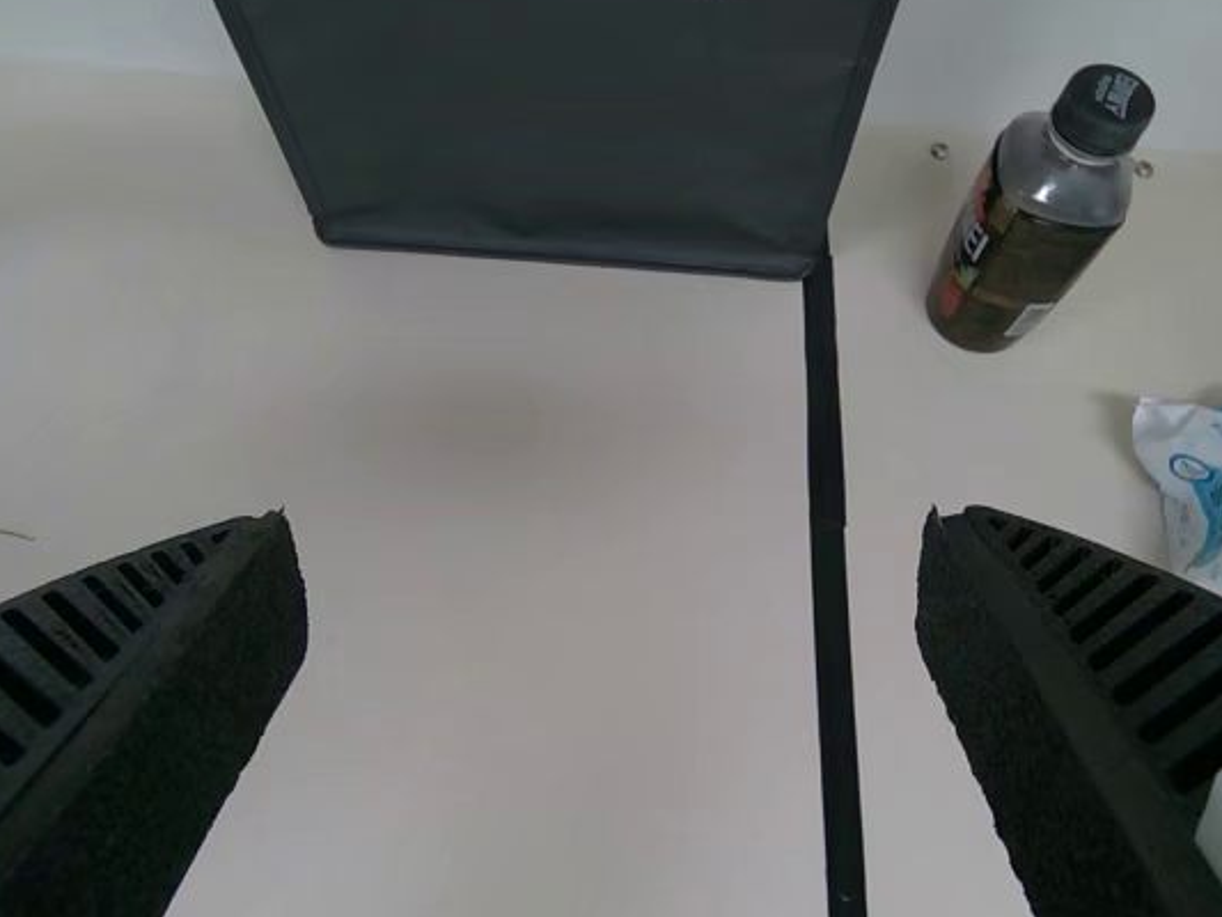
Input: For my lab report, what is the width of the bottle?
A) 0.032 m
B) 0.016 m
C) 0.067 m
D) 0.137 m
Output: C
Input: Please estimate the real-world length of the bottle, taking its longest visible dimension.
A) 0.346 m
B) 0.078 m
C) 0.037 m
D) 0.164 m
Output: D
